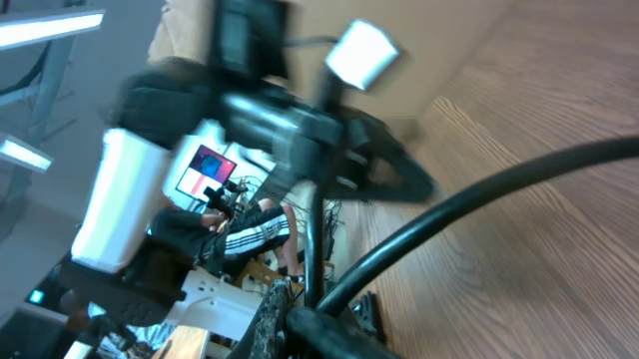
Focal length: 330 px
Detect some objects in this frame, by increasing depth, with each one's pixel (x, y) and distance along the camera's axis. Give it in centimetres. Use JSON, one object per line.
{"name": "fluorescent ceiling light", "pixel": [30, 28], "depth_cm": 242.1}
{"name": "fluorescent ceiling light", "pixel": [31, 164], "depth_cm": 378.2}

